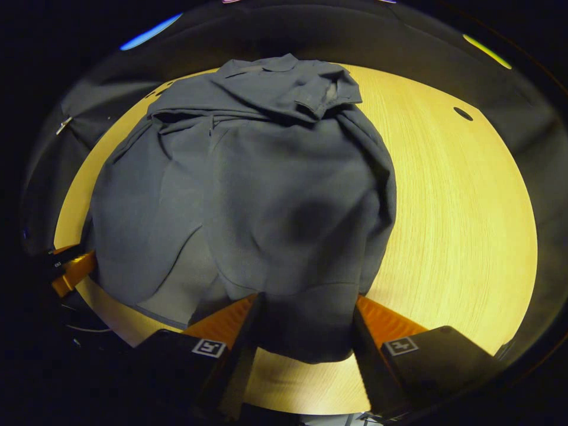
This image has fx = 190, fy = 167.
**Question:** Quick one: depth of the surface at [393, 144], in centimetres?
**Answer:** 19.5 centimetres

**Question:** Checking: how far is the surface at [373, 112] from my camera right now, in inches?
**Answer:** 9.0 inches

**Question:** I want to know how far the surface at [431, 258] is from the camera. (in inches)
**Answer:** 5.2 inches

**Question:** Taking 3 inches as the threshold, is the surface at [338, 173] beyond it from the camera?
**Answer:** yep

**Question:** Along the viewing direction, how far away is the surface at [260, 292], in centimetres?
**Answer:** 13.4 centimetres

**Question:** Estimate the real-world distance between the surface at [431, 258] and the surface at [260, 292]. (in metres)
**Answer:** 0.157 metres

